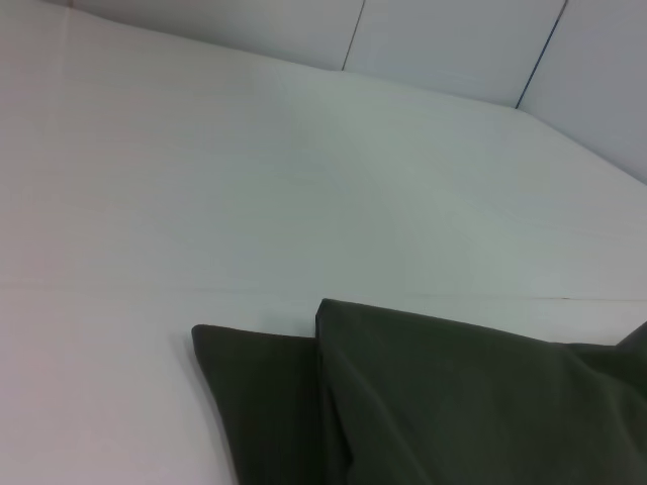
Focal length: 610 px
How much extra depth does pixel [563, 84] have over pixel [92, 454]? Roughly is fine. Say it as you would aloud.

thirty-four inches

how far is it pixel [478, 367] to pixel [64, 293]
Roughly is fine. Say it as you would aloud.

nine inches

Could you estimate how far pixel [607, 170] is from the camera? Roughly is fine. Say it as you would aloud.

thirty-eight inches

